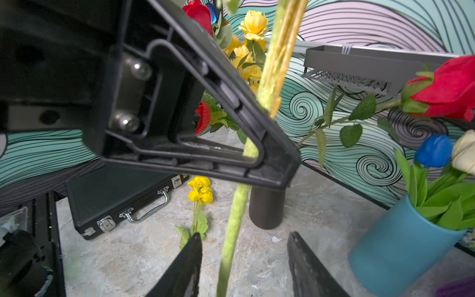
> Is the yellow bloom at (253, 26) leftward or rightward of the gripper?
Right
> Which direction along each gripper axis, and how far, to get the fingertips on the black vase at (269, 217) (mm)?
71 millimetres to the right, 258 millimetres down, 251 millimetres forward
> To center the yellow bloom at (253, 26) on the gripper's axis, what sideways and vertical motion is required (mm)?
18 millimetres to the right, 138 millimetres up
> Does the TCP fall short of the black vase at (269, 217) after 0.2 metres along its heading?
Yes
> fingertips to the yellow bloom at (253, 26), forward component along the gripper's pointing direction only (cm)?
31 centimetres
